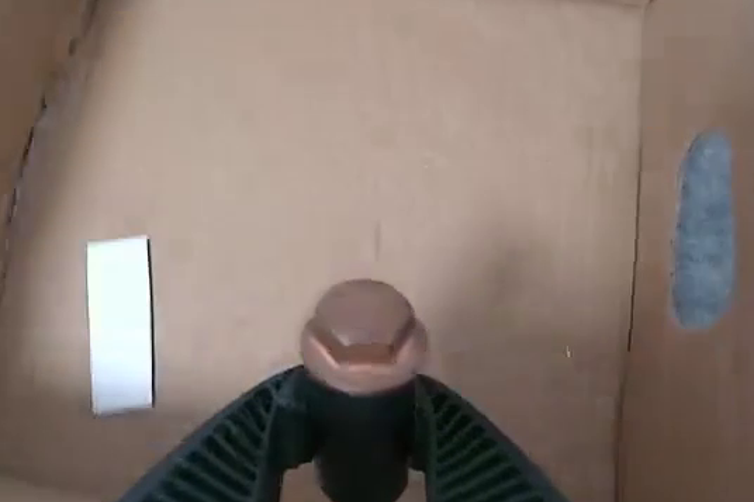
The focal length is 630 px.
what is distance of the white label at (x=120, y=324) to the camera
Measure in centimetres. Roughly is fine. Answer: 19 cm
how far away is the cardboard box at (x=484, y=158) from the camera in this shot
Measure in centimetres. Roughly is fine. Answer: 20 cm
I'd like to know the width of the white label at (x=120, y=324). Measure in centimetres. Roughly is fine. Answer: 2 cm
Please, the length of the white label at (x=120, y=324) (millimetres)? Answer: 54 mm
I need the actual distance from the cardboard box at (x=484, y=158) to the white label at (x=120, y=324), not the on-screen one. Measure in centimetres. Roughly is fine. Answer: 12 cm
